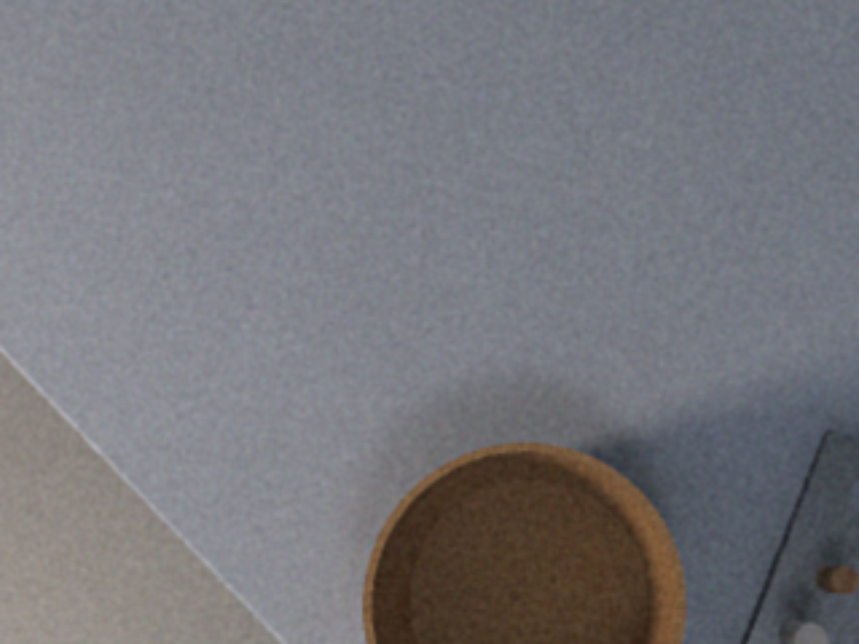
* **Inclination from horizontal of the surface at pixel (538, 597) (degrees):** 0
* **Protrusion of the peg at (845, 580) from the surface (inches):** 1.5
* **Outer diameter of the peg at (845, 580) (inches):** 0.5
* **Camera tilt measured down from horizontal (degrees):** 79
